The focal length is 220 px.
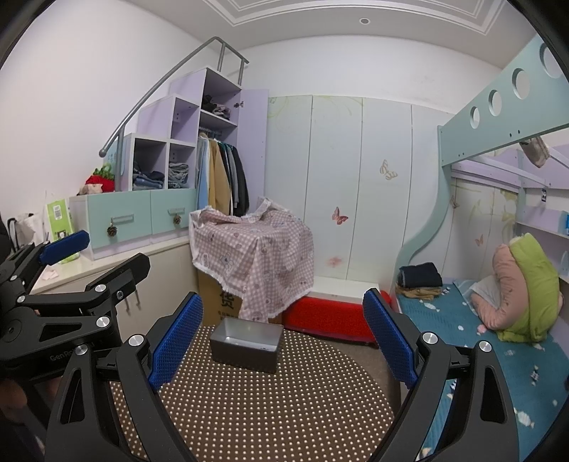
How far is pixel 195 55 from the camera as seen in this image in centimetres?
144.9

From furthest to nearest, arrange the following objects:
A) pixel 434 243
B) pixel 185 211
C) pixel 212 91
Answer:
pixel 212 91, pixel 434 243, pixel 185 211

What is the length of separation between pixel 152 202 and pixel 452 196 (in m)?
2.025

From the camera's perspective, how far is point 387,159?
4.718ft

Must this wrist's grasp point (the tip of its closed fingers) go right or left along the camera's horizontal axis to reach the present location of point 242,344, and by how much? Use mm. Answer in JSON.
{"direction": "left", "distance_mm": 74}

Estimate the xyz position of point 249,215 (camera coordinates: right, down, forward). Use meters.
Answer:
(-0.229, -0.161, 1.648)

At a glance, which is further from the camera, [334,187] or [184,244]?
[334,187]

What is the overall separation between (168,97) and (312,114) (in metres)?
1.100

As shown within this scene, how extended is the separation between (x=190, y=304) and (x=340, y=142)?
1706 mm

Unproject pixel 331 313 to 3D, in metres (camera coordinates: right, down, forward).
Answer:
(0.360, 0.525, 1.420)

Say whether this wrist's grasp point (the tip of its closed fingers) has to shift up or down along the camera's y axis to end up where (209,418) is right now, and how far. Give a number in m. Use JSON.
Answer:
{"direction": "down", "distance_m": 0.272}

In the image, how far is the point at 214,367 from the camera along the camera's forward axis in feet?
1.298

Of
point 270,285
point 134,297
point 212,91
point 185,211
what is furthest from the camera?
point 212,91

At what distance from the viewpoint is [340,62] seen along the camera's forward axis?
139.6 cm

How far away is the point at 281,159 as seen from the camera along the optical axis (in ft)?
5.655

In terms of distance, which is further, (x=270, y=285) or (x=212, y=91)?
(x=212, y=91)

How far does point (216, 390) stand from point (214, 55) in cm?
265.2

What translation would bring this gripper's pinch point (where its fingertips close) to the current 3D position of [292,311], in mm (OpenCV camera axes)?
(89, 494, 1380)

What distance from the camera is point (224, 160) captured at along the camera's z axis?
148.9 cm

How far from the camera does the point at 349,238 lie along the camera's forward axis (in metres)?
1.654

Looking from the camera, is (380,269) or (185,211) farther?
(380,269)

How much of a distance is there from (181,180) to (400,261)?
5.503ft

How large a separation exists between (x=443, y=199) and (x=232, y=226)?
1.541 m

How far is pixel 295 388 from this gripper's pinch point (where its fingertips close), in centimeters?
34.2

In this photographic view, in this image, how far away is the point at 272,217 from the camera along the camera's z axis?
161.9 centimetres

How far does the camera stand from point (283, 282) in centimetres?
132.7

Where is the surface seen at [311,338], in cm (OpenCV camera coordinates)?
(8.2, 26.0, 51.5)
